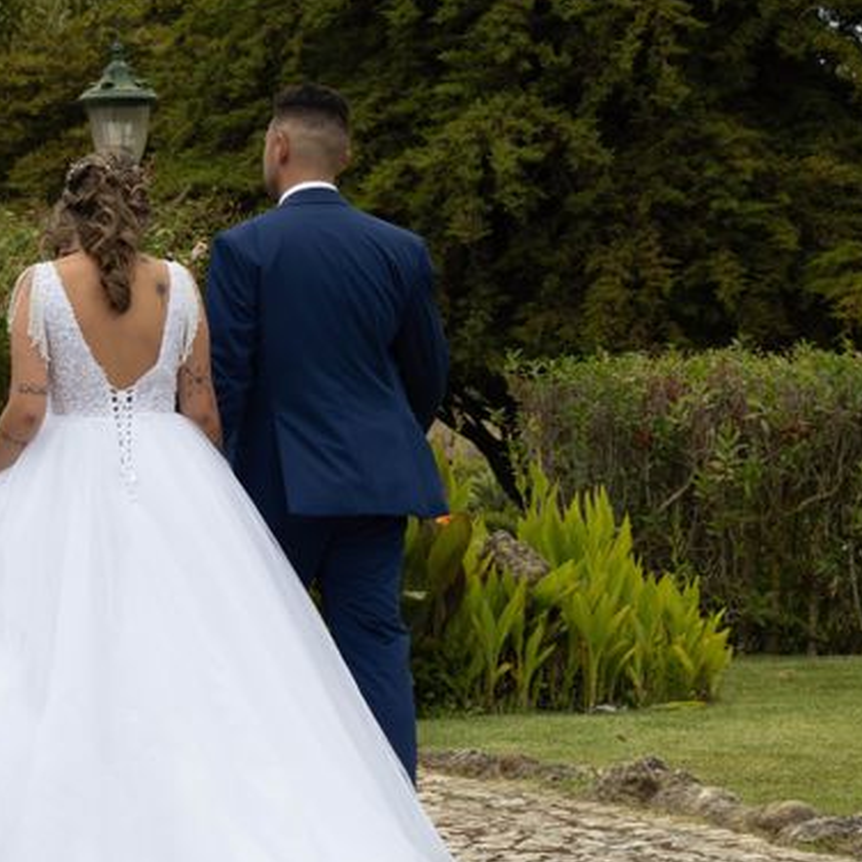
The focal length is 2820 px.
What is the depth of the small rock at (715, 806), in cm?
946.1
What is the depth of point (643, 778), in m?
9.914
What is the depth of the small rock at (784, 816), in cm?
908.6
